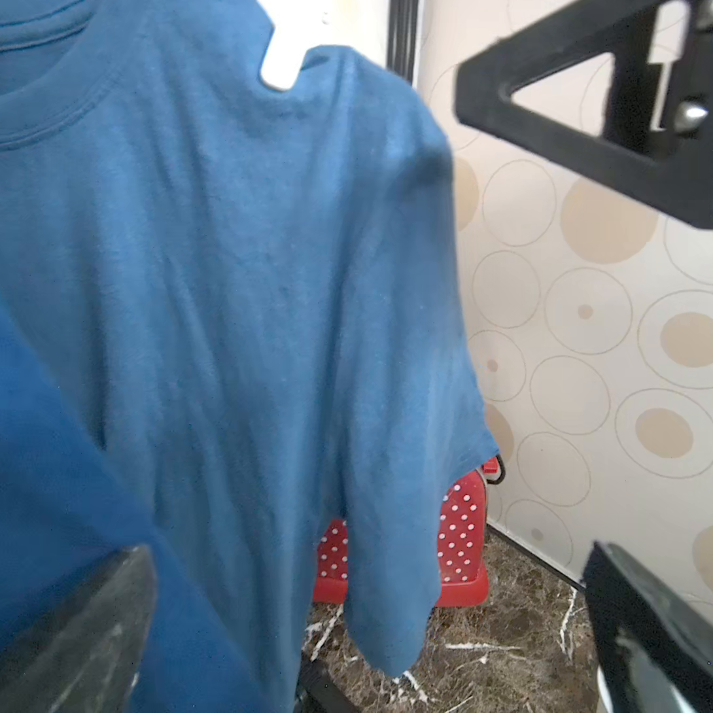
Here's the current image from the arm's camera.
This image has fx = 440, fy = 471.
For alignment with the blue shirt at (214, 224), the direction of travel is left.
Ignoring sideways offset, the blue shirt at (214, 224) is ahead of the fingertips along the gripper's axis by 0.14 meters.
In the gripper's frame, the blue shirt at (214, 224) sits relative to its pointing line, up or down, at 0.03 meters up.
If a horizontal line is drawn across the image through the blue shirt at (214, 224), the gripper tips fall below it.
